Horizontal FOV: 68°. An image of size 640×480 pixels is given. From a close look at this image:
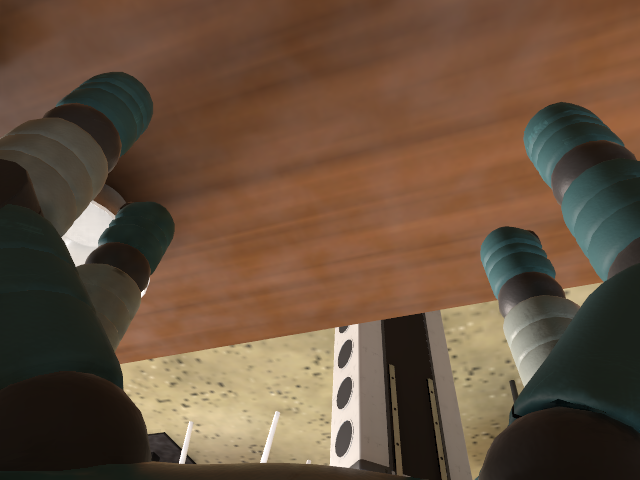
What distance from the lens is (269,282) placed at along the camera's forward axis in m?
0.432

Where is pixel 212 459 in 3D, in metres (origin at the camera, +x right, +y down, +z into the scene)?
(-0.603, 1.231, 2.650)

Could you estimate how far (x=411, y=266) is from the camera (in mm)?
410

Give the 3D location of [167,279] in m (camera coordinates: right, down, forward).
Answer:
(-0.141, 0.037, 0.437)

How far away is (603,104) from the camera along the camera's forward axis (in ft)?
1.017

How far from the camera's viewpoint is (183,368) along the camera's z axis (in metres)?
2.107

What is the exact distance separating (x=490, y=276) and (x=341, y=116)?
22.0 cm

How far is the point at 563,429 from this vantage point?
45 millimetres

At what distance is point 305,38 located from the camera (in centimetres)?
29.4

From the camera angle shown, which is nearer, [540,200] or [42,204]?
[42,204]

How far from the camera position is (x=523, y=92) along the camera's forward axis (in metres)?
0.308

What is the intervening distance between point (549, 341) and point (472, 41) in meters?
0.240

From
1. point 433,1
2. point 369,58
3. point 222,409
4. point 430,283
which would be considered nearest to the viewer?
point 433,1

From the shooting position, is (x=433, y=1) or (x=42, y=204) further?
(x=433, y=1)

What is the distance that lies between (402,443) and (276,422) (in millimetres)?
1610

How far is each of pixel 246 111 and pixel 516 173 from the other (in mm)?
200

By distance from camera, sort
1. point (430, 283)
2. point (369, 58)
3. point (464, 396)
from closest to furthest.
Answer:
point (369, 58) → point (430, 283) → point (464, 396)

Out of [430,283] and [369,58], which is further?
[430,283]

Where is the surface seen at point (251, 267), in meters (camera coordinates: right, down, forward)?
(-0.061, 0.025, 0.421)

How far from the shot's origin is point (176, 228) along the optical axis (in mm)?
397

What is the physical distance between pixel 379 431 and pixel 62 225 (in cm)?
74.0

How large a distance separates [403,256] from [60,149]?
13.45 inches

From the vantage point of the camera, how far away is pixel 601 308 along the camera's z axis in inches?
2.39
